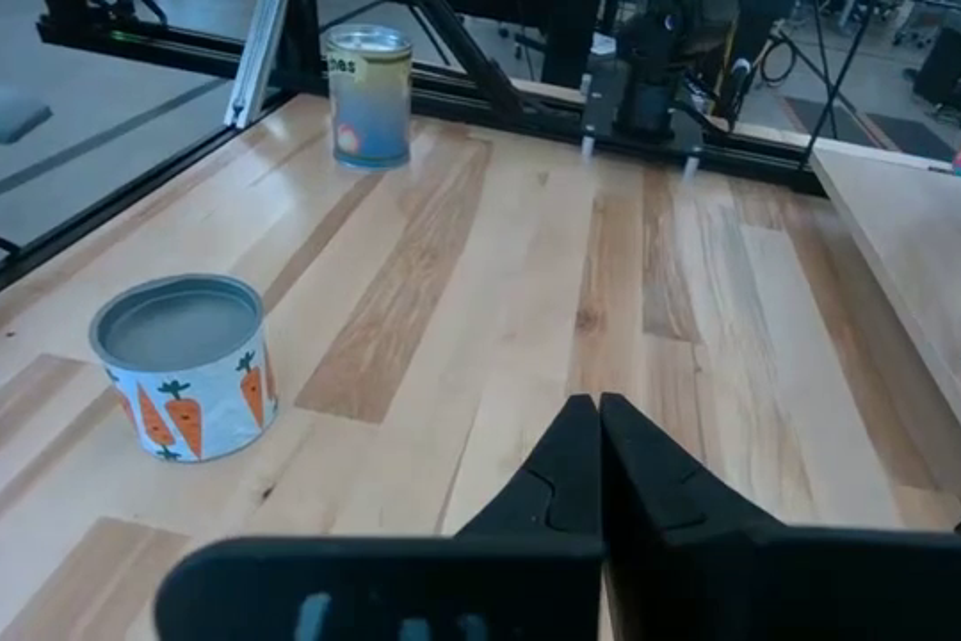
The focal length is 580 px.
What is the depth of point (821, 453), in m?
0.322
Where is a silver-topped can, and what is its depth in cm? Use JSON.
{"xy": [369, 50], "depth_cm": 44.4}
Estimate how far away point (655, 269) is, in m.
0.447
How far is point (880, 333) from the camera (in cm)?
41.9
